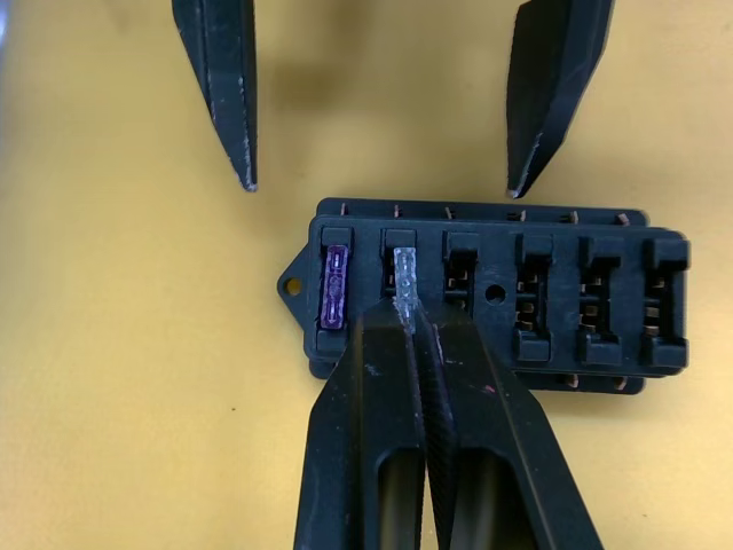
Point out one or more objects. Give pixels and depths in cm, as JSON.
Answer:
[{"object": "purple fuse", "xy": [336, 287], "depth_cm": 10.2}]

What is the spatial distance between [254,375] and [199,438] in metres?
0.02

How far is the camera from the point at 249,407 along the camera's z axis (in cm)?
12.5

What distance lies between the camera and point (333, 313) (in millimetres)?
101

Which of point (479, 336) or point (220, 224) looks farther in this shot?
point (220, 224)

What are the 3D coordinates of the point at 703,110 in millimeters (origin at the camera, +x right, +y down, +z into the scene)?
(103, -50, 135)

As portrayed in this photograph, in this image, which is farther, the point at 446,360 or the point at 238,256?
the point at 238,256

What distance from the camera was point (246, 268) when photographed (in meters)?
0.13

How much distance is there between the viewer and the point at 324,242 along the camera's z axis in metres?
0.10

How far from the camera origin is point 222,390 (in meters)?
0.13

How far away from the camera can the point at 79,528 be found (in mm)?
122

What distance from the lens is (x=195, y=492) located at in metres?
0.12

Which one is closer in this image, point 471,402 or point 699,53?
point 471,402

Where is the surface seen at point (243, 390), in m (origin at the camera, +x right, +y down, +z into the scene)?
(-0.034, 0.032, 0.126)

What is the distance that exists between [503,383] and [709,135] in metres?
0.12

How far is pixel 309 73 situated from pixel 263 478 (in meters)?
0.12

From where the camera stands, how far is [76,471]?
0.409 ft

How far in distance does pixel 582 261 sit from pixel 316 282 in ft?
0.20
